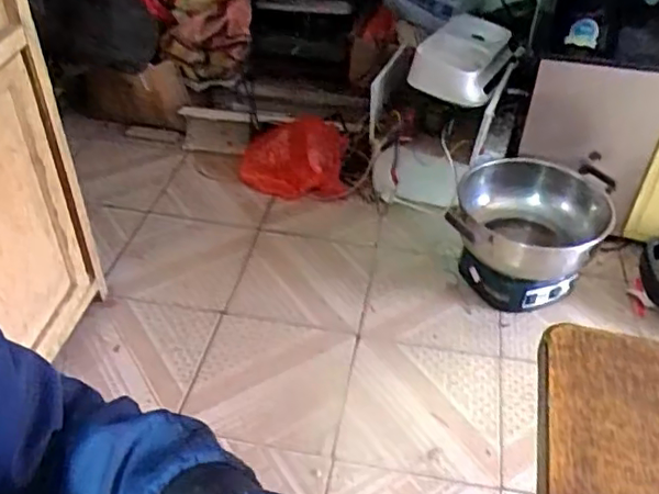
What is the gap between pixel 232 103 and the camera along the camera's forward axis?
2009 millimetres

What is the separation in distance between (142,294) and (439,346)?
0.69m

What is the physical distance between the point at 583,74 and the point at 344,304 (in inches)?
28.81

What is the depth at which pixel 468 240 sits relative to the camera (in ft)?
4.71

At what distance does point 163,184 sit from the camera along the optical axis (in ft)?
6.29

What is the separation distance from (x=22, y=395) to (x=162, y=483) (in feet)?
0.29

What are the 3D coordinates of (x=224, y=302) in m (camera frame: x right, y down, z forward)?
(-0.243, 0.128, 1.527)

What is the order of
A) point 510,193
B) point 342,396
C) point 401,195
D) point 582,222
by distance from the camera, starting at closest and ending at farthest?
1. point 342,396
2. point 582,222
3. point 510,193
4. point 401,195

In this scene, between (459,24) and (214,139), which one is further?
(214,139)

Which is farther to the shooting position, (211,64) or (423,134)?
(211,64)

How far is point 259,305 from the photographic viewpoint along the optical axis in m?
1.50

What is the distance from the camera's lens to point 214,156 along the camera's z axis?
2001 mm

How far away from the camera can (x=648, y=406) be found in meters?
0.33

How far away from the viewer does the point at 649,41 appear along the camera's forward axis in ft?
5.71

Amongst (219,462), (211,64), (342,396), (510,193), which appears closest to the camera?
(219,462)

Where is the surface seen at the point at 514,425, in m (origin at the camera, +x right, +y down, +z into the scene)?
(0.353, 0.341, 1.259)

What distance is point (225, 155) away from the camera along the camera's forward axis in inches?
78.17

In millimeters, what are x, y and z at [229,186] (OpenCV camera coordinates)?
(-286, -174, 1880)

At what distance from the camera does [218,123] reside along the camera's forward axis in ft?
6.53

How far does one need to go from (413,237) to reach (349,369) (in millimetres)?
506

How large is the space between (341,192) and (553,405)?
1.49m

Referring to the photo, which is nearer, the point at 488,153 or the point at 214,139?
the point at 488,153

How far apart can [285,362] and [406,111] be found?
0.70 m
